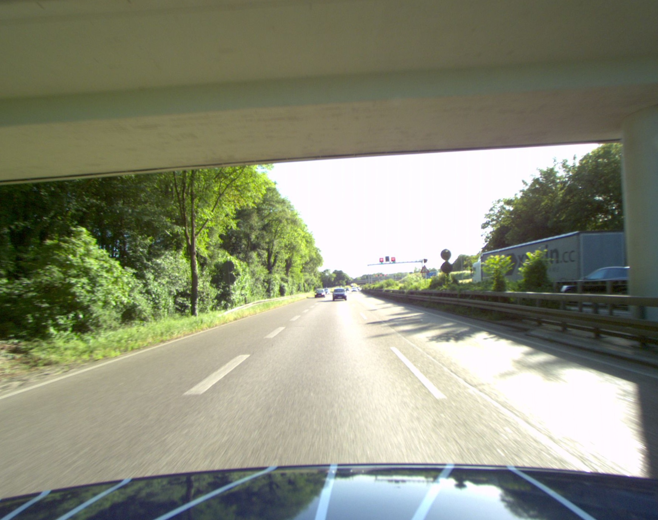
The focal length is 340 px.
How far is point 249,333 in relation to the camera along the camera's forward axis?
43.2 feet

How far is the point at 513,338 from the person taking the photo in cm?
993

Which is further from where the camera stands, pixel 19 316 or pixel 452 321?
pixel 452 321

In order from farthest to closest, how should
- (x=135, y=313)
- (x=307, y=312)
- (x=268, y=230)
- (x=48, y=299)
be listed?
(x=268, y=230), (x=307, y=312), (x=135, y=313), (x=48, y=299)

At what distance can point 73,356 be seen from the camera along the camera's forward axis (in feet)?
33.9

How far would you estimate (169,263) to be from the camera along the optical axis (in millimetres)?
20033

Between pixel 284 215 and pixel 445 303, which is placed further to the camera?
pixel 284 215

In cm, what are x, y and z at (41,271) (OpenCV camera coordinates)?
(-1143, 51, 1388)

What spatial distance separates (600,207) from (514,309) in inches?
1147

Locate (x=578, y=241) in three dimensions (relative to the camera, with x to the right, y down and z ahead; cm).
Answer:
(1450, -102, 1990)

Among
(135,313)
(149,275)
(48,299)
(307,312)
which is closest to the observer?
(48,299)

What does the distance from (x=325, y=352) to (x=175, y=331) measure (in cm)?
672

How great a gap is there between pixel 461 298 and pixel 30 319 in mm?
18170

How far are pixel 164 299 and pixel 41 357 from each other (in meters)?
8.02

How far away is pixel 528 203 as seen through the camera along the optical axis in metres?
38.7

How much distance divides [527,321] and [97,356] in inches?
532

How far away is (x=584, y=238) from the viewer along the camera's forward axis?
19.3m

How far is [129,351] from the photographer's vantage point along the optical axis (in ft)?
32.1

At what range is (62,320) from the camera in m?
11.7

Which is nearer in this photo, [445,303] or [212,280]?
[445,303]

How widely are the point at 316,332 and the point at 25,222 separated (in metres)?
12.8

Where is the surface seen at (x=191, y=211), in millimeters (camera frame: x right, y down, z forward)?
(-7740, -2677, 19817)

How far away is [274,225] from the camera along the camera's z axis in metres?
45.2
